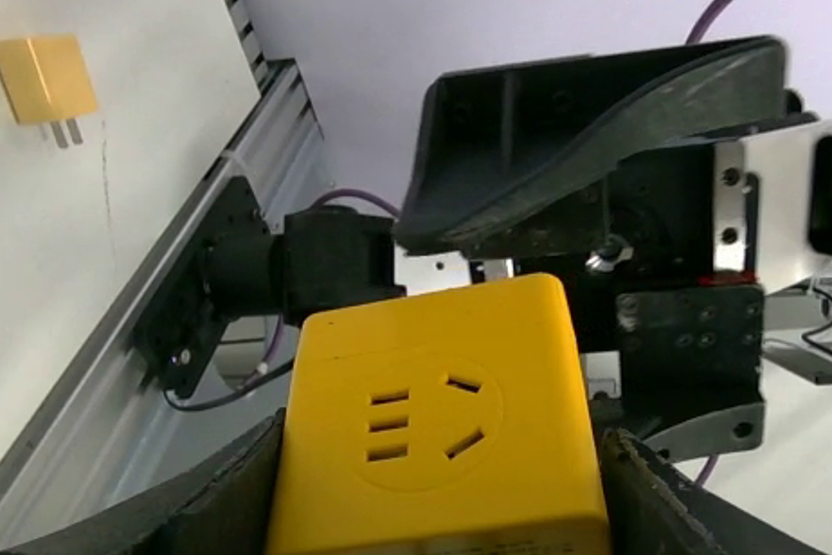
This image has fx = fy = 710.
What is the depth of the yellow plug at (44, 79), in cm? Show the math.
Real size ≈ 5.8 cm
Edges: (30, 36), (67, 147)
Apparent size = √((67 - 30)² + (147 - 36)²) = 117 px
Depth = focal length × real size / apparent size = 710 × 5.8 / 117 = 35.2 cm
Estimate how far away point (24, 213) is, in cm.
37.9
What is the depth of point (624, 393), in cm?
25.9
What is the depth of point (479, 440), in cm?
12.5
